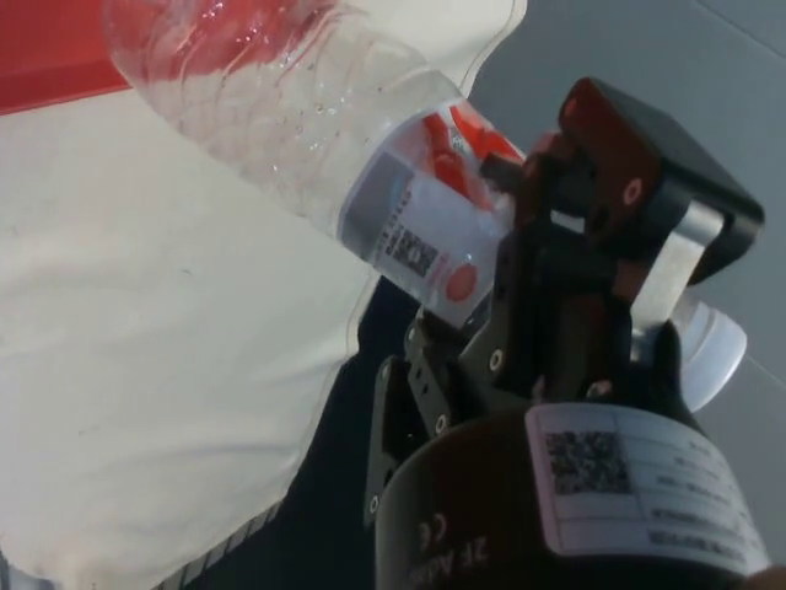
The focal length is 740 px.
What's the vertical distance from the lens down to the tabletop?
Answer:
0.281 m
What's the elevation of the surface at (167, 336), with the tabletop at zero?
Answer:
0.000 m
